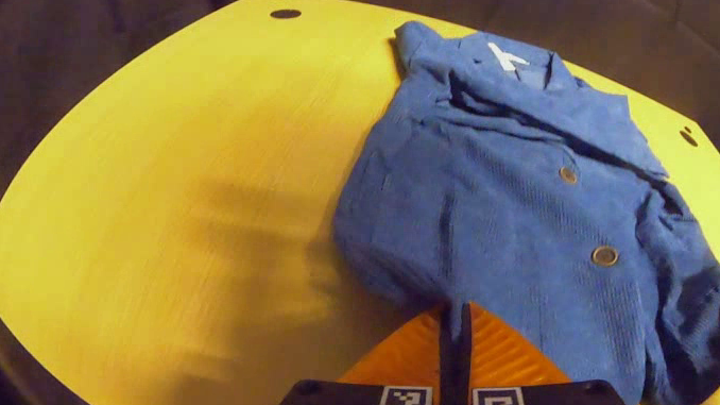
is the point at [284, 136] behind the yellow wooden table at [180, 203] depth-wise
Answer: yep
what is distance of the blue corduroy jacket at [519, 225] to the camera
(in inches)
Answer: 9.2
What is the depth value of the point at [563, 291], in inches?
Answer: 7.7
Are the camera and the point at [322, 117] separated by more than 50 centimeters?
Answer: nope
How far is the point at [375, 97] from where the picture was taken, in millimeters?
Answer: 355
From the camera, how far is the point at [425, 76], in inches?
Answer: 14.0
